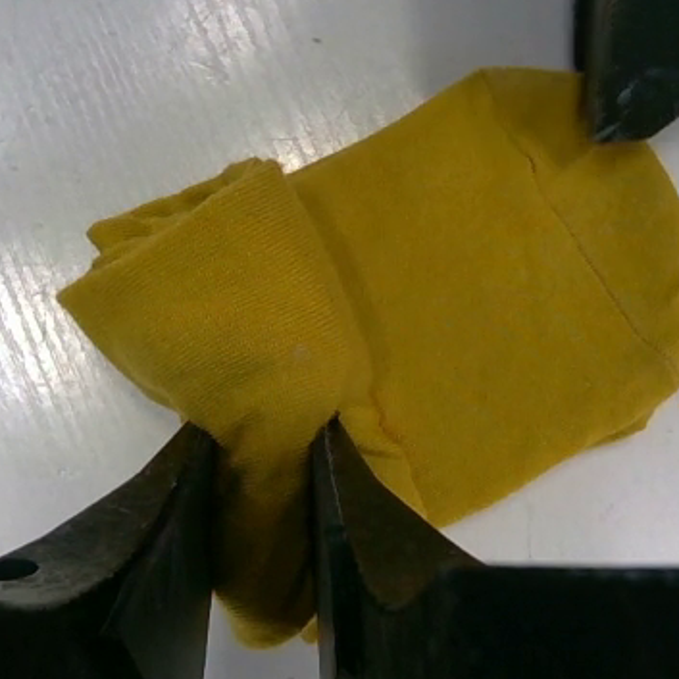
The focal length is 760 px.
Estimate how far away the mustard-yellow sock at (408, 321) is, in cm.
16.2
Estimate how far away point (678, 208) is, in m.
0.160
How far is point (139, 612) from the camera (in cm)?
7.2
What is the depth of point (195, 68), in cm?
16.5
